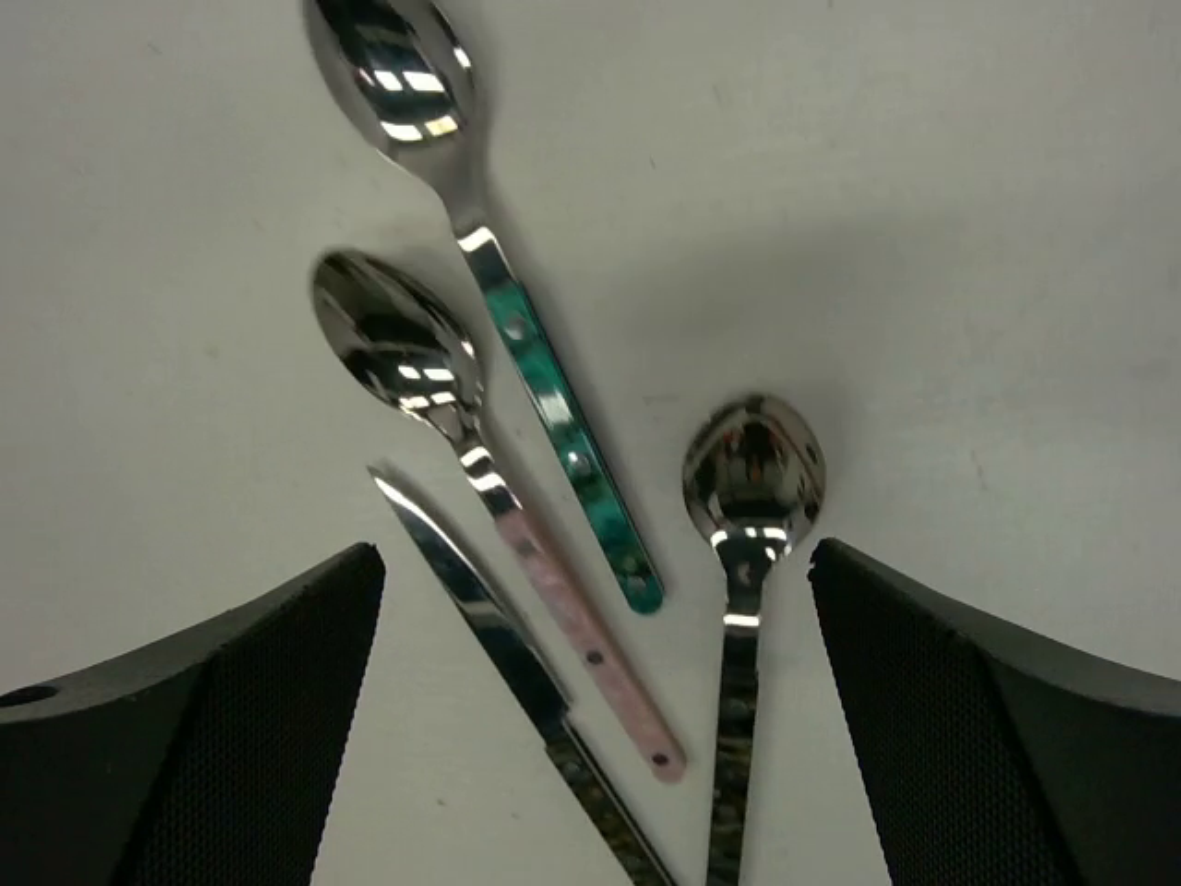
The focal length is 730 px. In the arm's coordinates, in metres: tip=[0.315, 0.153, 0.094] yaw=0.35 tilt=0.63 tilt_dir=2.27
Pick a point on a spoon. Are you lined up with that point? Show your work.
Spoon: pixel (751, 475)
Going straight down, the gripper lands at: (669, 435)
Error right in the image ≈ 0.027 m
Error up in the image ≈ -0.001 m
Image right, in the arm's axes = (cos(yaw), sin(yaw)) = (cos(0.35), sin(0.35)) = (0.939, 0.343)
Image up, in the arm's axes = (-sin(yaw), cos(yaw)) = (-0.343, 0.939)
Move = error right × image right + error up × image up = 0.027 × (0.939, 0.343) + (-0.001) × (-0.343, 0.939) = (0.026, 0.008) m
Goal = tip + move = (0.315, 0.153) + (0.026, 0.008) = (0.341, 0.161) m
Length of the move = √(0.026² + 0.008²) = 0.027 m
Lined up (within 0.02 m)? 0.027 ≥ 0.02, so no
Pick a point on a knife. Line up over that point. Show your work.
Knife: pixel (502, 632)
Going straight down, the gripper lands at: (669, 435)
Error right in the image ≈ -0.058 m
Error up in the image ≈ -0.076 m
Image right, in the arm's axes = (cos(yaw), sin(yaw)) = (cos(0.35), sin(0.35)) = (0.939, 0.343)
Image up, in the arm's axes = (-sin(yaw), cos(yaw)) = (-0.343, 0.939)
Move = error right × image right + error up × image up = -0.058 × (0.939, 0.343) + (-0.076) × (-0.343, 0.939) = (-0.028, -0.091) m
Goal = tip + move = (0.315, 0.153) + (-0.028, -0.091) = (0.287, 0.062) m
Length of the move = √((-0.028)² + (-0.091)²) = 0.095 m
Lined up already (within 0.02 m)? 0.095 ≥ 0.02, so no
